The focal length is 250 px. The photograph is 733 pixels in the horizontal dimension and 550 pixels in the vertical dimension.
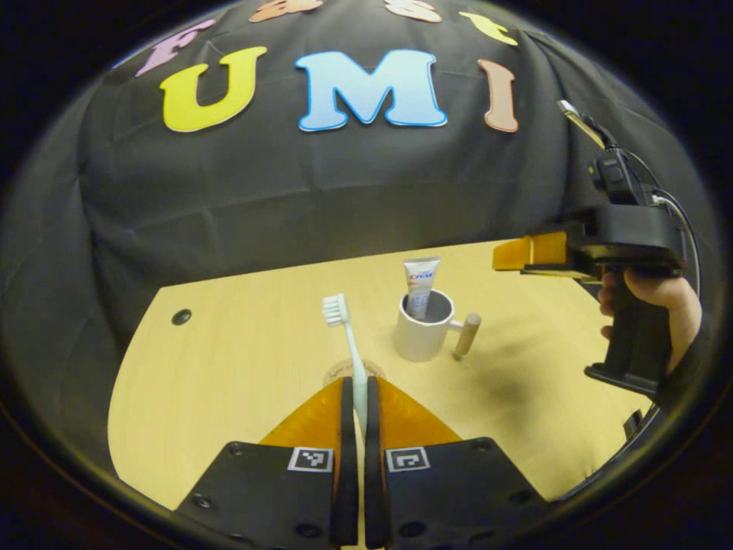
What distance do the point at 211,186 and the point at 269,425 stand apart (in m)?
0.626

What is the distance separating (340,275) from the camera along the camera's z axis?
23.02 inches

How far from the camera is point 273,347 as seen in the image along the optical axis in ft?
1.263

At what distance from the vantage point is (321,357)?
14.55 inches

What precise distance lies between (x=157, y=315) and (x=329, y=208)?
565mm

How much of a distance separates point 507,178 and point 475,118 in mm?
229

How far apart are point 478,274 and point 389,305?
0.924 ft

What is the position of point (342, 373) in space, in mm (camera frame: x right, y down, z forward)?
(-36, 171, 346)

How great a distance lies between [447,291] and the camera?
1.867ft

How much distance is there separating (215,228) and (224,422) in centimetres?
54.2

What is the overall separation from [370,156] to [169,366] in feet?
2.354

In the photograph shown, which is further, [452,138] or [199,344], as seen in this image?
[452,138]

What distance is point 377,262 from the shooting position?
0.636 m

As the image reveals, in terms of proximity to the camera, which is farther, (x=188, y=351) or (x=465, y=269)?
(x=465, y=269)

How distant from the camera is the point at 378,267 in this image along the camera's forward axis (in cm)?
61.3

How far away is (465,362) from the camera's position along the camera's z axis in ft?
1.250

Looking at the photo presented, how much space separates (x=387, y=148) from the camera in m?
0.559

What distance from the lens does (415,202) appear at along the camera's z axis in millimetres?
642

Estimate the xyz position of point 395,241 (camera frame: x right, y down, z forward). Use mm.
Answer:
(83, -109, 697)

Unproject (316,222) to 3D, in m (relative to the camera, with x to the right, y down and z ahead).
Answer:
(-0.133, -0.159, 0.628)
